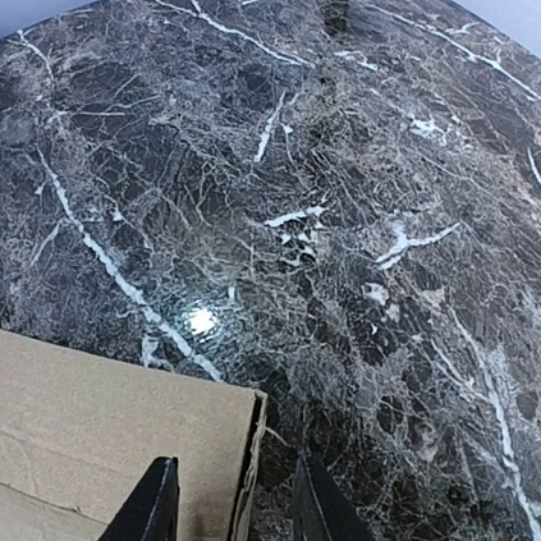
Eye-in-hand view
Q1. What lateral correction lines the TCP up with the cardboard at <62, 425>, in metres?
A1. 0.052 metres left

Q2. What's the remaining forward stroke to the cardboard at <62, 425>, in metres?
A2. 0.022 metres

